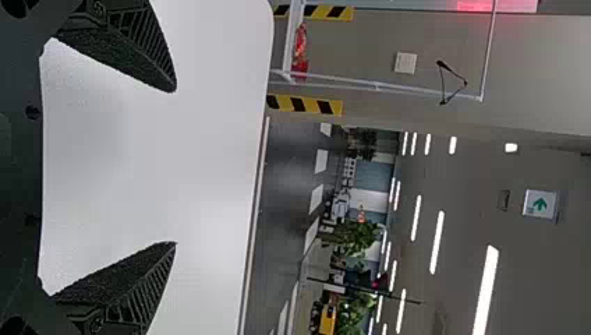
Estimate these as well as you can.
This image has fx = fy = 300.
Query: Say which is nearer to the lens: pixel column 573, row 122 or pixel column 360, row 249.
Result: pixel column 573, row 122
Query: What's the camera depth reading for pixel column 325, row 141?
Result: 759 cm
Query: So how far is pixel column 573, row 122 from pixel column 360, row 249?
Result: 782 cm
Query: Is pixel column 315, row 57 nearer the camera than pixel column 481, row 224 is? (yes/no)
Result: yes
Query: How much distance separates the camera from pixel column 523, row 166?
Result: 328 cm
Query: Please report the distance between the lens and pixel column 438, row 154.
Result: 715 cm
